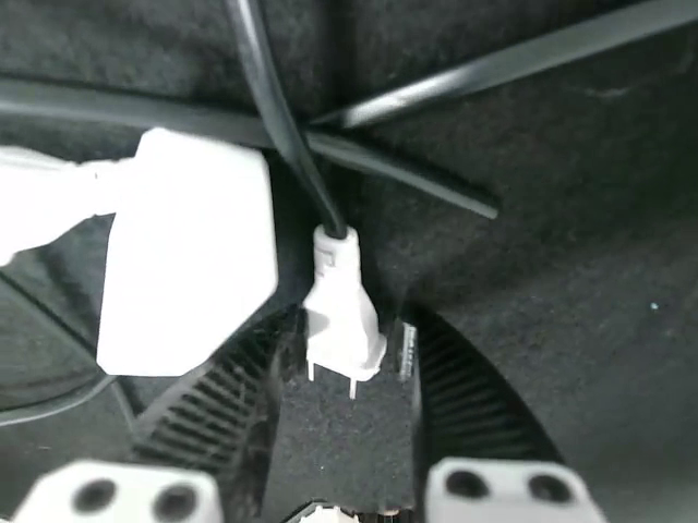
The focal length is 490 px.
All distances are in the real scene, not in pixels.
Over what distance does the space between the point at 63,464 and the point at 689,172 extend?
0.735 ft

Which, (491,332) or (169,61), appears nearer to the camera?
(169,61)

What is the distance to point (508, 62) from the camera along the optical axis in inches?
3.14

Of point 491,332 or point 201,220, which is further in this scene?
point 491,332

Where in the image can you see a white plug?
(341, 300)

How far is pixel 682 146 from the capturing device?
90 mm

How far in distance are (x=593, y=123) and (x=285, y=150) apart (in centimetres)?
5.5

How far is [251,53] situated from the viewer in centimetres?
7.4

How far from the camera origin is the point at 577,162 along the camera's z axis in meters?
0.09

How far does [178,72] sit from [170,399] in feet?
0.19

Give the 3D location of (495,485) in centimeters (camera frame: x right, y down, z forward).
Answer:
(2.3, 3.5, 7.6)

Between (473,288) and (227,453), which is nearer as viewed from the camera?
(227,453)

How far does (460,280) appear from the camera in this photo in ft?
0.38

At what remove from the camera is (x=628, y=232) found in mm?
105

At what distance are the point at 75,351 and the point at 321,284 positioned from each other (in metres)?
0.08

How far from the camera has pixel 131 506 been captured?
0.07 metres

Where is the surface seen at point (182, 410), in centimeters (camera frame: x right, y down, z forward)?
(-3.0, 2.9, 9.2)

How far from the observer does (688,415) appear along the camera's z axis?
0.508ft
